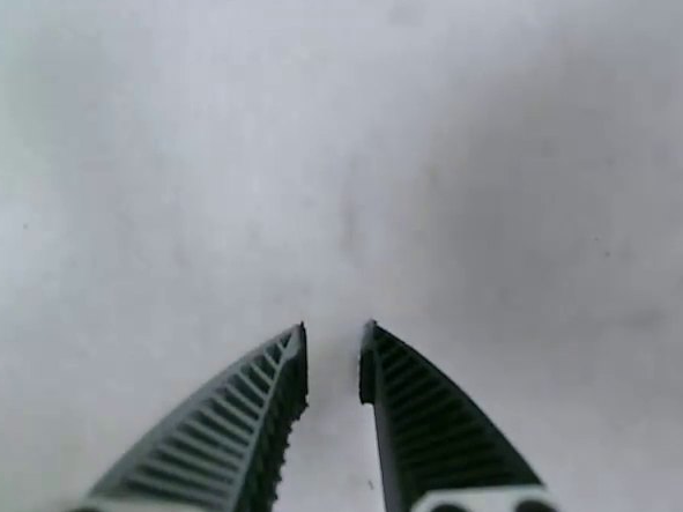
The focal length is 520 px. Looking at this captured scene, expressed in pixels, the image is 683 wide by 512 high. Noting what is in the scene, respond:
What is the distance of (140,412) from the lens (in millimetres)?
155

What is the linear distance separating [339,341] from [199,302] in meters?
0.04

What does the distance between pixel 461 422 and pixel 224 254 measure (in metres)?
0.08

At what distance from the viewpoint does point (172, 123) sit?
0.517 feet

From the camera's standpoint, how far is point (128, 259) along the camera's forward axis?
0.16 metres

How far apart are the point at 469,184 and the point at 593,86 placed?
0.135 ft

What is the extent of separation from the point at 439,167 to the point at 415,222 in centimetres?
1.7

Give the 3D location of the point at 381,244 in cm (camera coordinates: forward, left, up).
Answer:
(14.6, -1.1, 0.3)

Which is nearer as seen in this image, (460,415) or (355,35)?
(460,415)

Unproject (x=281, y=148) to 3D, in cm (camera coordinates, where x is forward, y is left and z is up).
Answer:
(15.2, 1.8, 3.2)

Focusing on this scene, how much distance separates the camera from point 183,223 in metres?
0.15

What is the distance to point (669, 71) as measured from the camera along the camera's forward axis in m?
0.14

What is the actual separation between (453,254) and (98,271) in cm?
10.6

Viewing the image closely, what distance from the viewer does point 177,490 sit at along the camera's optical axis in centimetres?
8.6

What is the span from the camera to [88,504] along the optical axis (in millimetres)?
81

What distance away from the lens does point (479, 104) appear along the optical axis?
5.73 inches

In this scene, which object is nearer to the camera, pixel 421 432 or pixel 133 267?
pixel 421 432

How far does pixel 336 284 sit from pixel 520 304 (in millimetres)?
49

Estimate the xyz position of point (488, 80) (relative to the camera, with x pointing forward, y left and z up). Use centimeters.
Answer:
(14.5, -4.1, 4.9)

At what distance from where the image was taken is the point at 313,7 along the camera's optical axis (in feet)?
0.51
